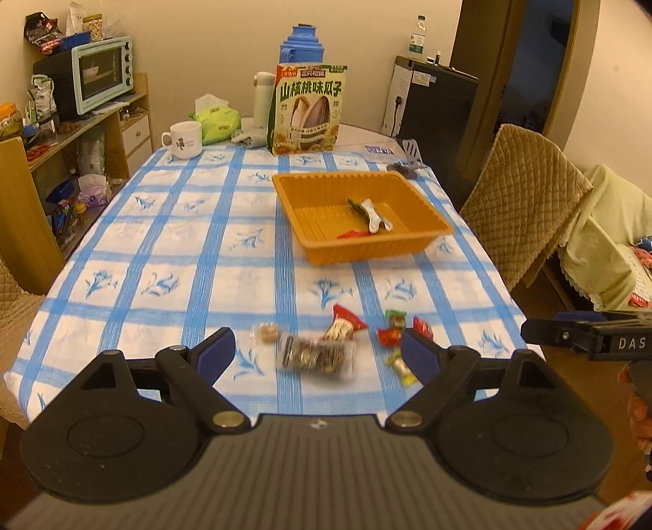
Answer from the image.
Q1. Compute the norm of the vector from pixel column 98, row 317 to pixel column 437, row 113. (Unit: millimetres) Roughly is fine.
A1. 1267

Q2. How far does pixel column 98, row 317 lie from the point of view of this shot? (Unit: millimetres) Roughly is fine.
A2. 336

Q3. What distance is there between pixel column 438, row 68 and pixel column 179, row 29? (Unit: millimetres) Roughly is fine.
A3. 1176

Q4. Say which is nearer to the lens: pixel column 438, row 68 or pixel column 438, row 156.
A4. pixel column 438, row 68

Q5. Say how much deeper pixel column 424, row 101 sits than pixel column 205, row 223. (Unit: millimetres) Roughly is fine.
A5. 526

